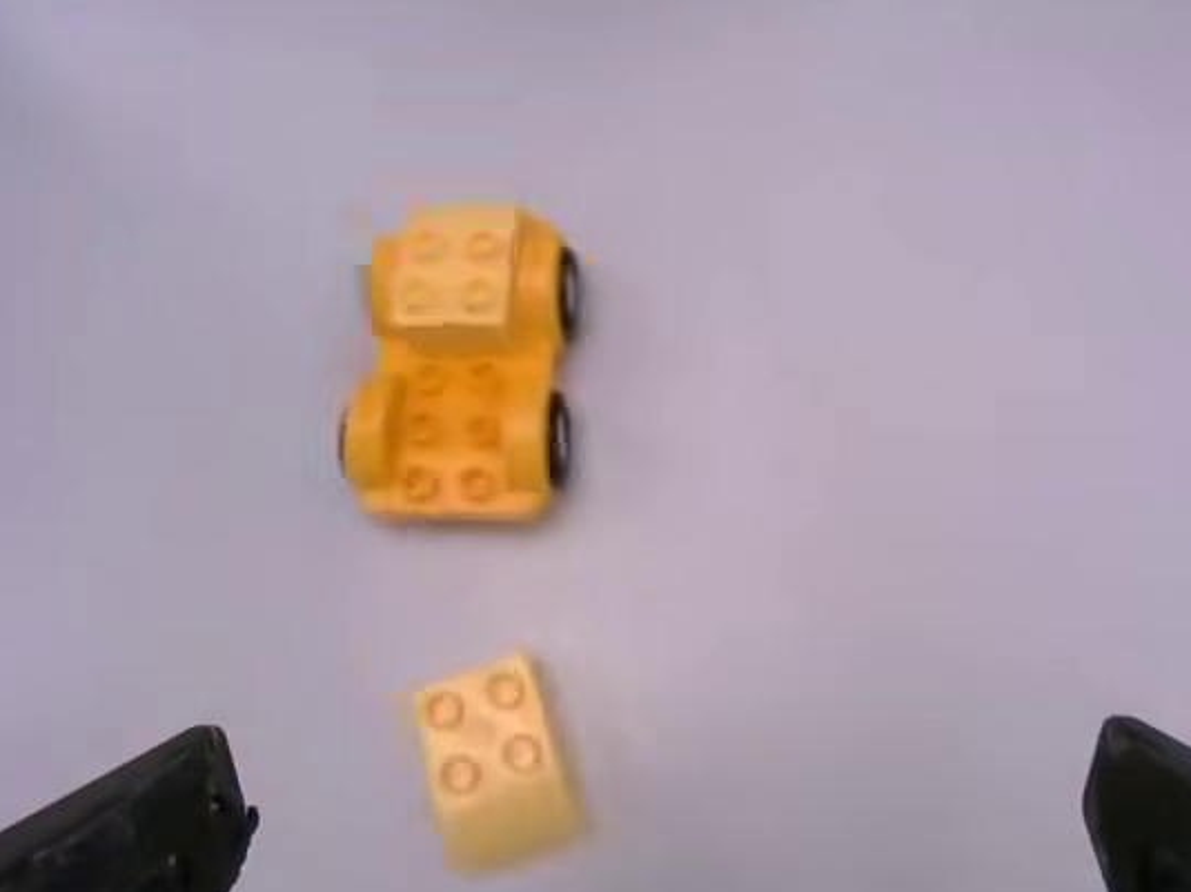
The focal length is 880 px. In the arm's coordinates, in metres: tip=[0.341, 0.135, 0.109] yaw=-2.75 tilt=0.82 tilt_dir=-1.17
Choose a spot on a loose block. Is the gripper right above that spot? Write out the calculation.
Loose block: pixel (497, 772)
Going straight down, the gripper lands at: (674, 784)
Gap right in the image ≈ -0.043 m
Gap up in the image ≈ 0.003 m
Image right, in the arm's axes = (cos(yaw), sin(yaw)) = (cos(-2.75), sin(-2.75)) = (-0.924, -0.382)
Image up, in the arm's axes = (-sin(yaw), cos(yaw)) = (0.382, -0.924)
Move = gap right · image right + gap up · image up = -0.043 · (-0.924, -0.382) + 0.003 · (0.382, -0.924) = (0.041, 0.014) m
Goal = tip + move = (0.341, 0.135) + (0.041, 0.014) = (0.382, 0.149) m
Length of the move = √(0.041² + 0.014²) = 0.043 m
Lined up (within 0.02 m)? 0.043 ≥ 0.02, so no
